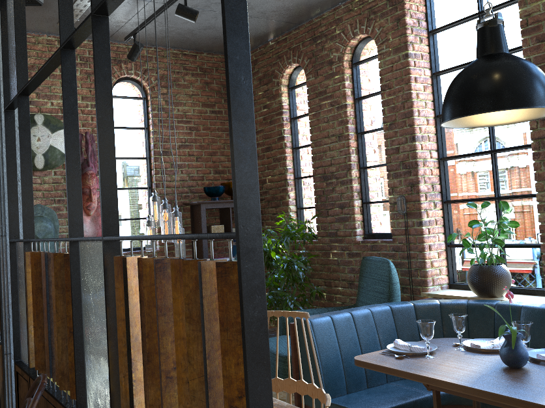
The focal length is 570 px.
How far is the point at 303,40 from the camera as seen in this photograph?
219 inches

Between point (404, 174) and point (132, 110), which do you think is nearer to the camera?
point (404, 174)

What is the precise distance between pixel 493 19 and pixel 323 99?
2.59 m

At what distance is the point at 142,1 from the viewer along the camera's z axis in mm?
4654

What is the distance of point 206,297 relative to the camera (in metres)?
1.13

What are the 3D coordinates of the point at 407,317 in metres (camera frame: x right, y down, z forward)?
(0.89, 0.76, 3.96)

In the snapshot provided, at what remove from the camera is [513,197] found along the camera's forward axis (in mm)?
4197

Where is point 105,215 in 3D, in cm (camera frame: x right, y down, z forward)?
(-48, 3, 162)

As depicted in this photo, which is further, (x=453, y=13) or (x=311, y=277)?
(x=311, y=277)

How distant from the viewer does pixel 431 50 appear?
4.69 m

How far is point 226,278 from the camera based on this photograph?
42.8 inches

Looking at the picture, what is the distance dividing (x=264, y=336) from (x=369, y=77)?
14.3 ft

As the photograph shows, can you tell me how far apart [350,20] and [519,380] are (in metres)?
3.37

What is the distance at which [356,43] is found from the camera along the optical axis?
5115 mm

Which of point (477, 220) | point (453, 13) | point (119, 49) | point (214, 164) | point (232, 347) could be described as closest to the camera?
point (232, 347)

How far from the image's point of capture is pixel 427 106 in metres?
4.64

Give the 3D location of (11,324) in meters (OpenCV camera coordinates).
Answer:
(-1.63, 0.76, 3.49)

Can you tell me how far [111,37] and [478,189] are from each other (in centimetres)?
360

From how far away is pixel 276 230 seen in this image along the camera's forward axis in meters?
6.04

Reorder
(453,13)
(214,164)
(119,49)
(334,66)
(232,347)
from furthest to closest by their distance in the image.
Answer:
(214,164), (119,49), (334,66), (453,13), (232,347)

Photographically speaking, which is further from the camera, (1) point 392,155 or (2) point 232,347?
(1) point 392,155

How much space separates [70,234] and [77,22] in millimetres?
3693

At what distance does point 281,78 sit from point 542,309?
3325 mm
